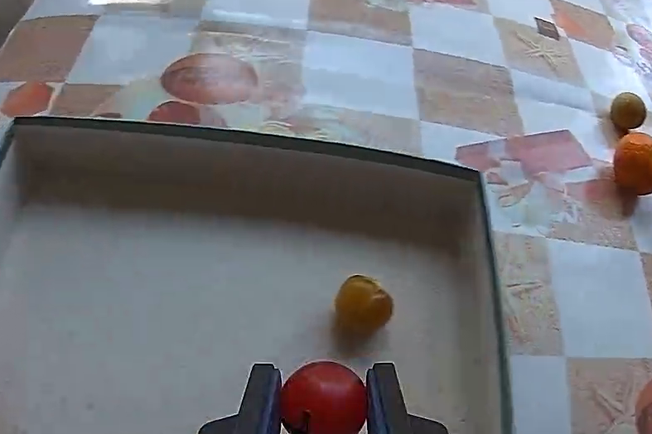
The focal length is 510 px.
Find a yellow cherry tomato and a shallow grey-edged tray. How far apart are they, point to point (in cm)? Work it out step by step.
Yellow cherry tomato: pixel (364, 303), depth ≈ 19.0 cm
Shallow grey-edged tray: pixel (489, 261), depth ≈ 19.4 cm
Difference across the image ≈ 5.2 cm
Depth difference = 19.4 − 19.0 = 0.4 cm
Distance = √(difference across the image² + depth difference²) = √(5.2² + 0.4²) = 5.2 cm
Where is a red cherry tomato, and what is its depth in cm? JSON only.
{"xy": [323, 402], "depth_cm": 11.1}
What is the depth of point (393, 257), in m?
0.224
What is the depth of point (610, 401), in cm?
20.7
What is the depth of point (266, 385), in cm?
11.0
